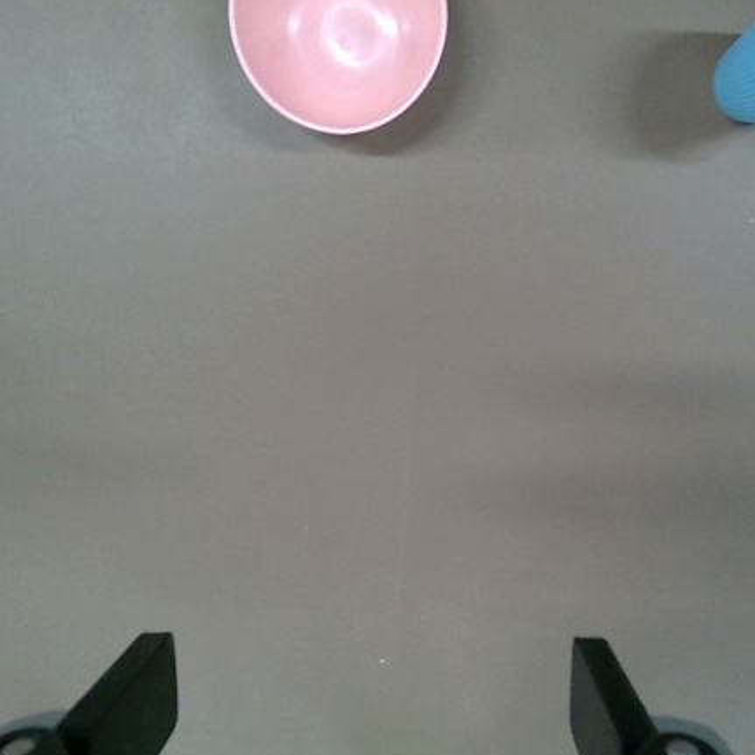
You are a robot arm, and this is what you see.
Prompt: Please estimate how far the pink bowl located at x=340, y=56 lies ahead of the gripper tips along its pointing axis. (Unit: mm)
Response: 329

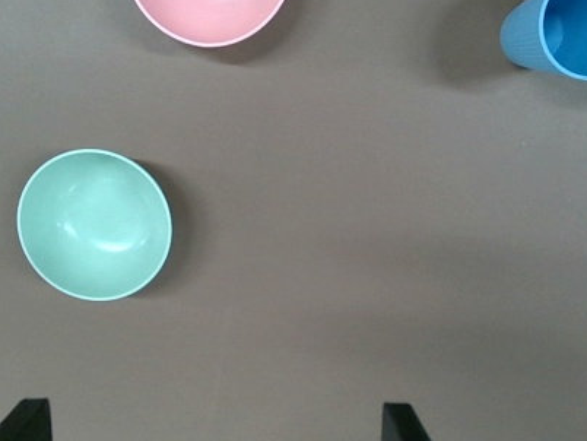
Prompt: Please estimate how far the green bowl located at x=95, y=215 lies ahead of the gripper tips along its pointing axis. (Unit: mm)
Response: 375

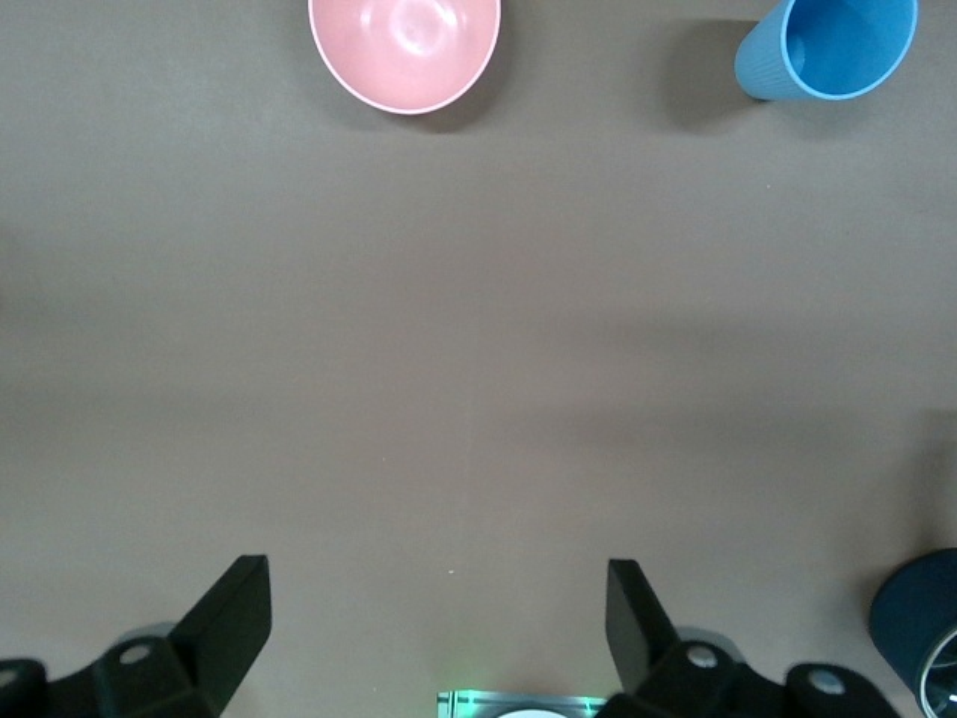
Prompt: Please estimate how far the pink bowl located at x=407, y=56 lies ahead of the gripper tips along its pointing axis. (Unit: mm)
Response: 317

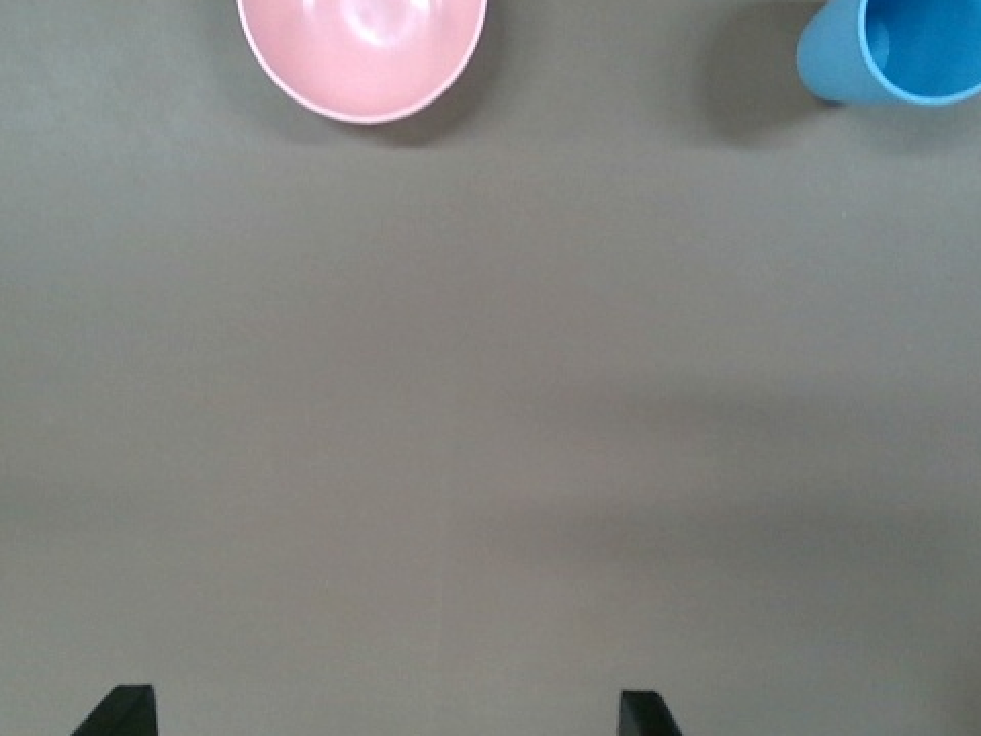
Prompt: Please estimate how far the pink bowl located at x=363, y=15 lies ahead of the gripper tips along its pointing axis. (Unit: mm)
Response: 330

